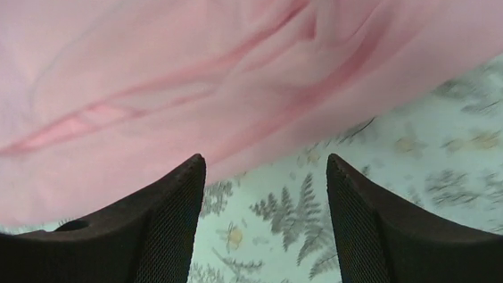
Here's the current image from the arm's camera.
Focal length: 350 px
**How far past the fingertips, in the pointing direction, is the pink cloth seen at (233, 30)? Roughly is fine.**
115 millimetres.

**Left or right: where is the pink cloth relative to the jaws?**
Left.

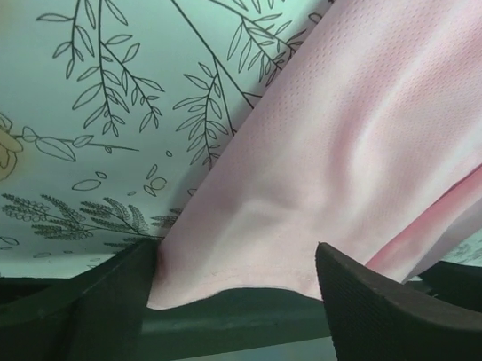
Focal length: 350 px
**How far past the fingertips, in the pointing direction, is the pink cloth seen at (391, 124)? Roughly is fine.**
35 millimetres.

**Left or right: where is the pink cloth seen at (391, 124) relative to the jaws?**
Right.

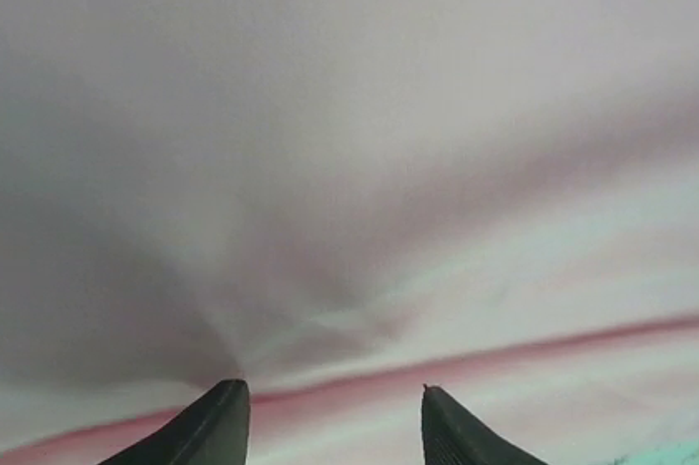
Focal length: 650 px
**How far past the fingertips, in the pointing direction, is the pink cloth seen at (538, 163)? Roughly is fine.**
35 millimetres.

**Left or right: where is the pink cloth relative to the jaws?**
Right.

